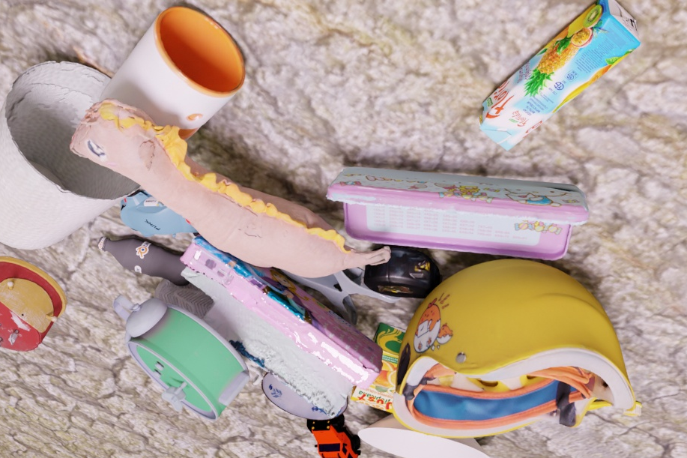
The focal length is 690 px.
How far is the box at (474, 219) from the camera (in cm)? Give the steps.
Opposite edges: (327, 198), (586, 221)
Physical size ~ 23.2 cm
Size in pixels = sqrt((586 - 327)**2 + (221 - 198)**2) = 260 px
Depth = focal length * physical size / size in pixels = 690 * 23.2 / 260 = 61.6 cm
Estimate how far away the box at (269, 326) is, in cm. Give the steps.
Opposite edges: (188, 247), (369, 385)
Physical size ~ 23.9 cm
Size in pixels = sqrt((369 - 188)**2 + (385 - 247)**2) = 228 px
Depth = focal length * physical size / size in pixels = 690 * 23.9 / 228 = 72.3 cm
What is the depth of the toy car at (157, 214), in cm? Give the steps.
Opposite edges: (134, 193), (193, 233)
Physical size ~ 7.6 cm
Size in pixels = sqrt((193 - 134)**2 + (233 - 193)**2) = 71 px
Depth = focal length * physical size / size in pixels = 690 * 7.6 / 71 = 73.9 cm
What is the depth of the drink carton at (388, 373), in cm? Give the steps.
Opposite edges: (396, 327), (370, 407)
Physical size ~ 10.0 cm
Size in pixels = sqrt((396 - 370)**2 + (407 - 327)**2) = 84 px
Depth = focal length * physical size / size in pixels = 690 * 10.0 / 84 = 82.1 cm
